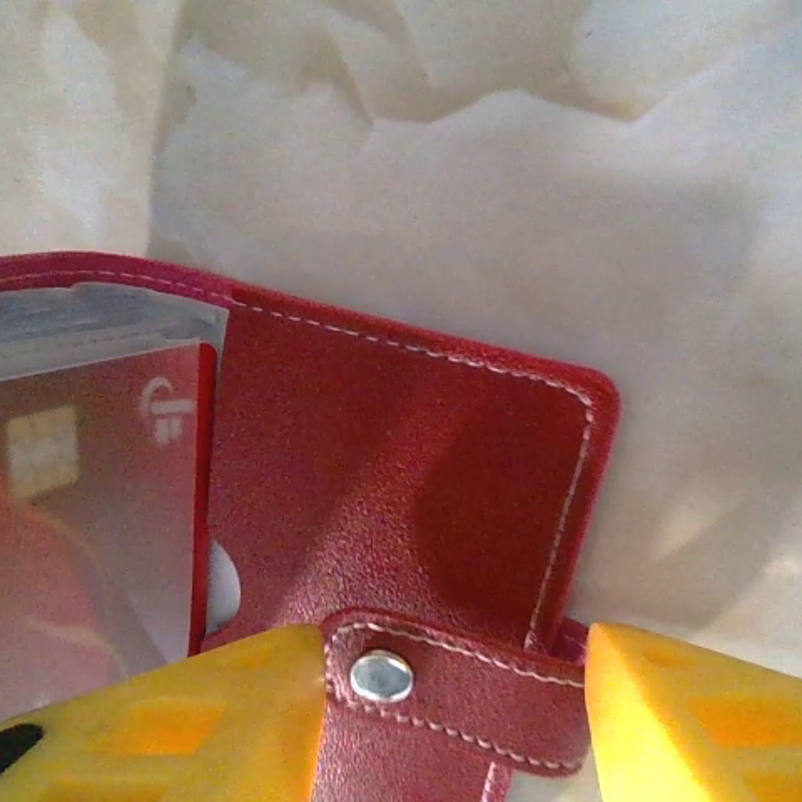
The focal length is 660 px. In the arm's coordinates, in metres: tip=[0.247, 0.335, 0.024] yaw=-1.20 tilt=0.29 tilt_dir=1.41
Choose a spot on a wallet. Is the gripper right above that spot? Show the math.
Wallet: at (405, 472)
Spot straight below the gripper: (465, 630)
Offset right in the picture: about -0.011 m
Offset up in the picture: about 0.022 m
Picture right, in the arm's axes = (cos(yaw), sin(yaw)) = (cos(-1.20), sin(-1.20)) = (0.362, -0.932)
Picture up, in the arm's axes = (-sin(yaw), cos(yaw)) = (0.932, 0.362)
Move = offset right * picture right + offset up * picture up = -0.011 * (0.362, -0.932) + 0.022 * (0.932, 0.362) = (0.017, 0.018) m
Goal = tip + move = (0.247, 0.335) + (0.017, 0.018) = (0.264, 0.353) m
Length of the move = sqrt(0.017^2 + 0.018^2) = 0.025 m
Lined up (within 0.02 m)? 0.025 >= 0.02, so no
